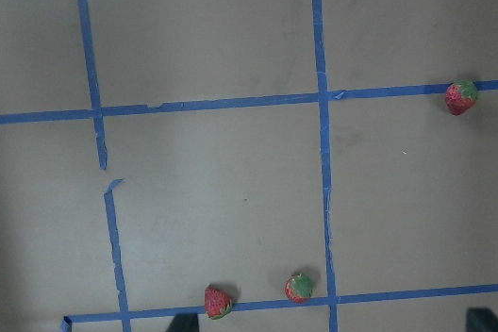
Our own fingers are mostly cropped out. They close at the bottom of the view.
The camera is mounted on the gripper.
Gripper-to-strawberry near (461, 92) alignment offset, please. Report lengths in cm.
Correction is 15.4 centimeters right and 9.8 centimeters up.
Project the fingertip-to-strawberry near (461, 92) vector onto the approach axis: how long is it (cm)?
Close to 30.2 centimeters.
